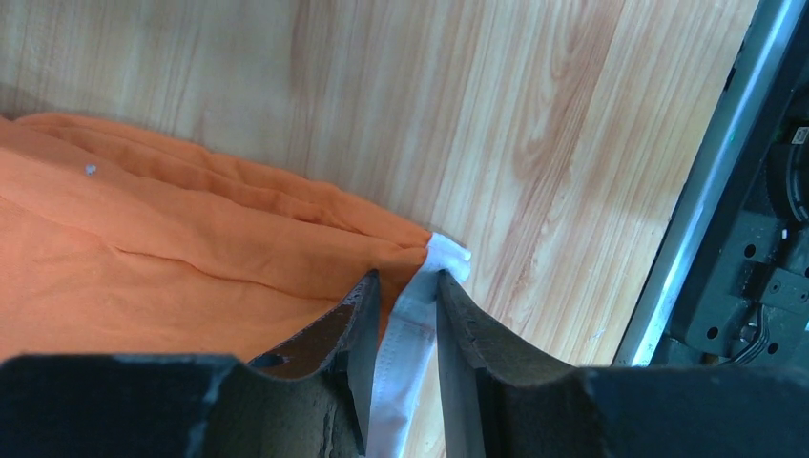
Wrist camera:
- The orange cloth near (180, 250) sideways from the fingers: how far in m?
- Left 0.073m
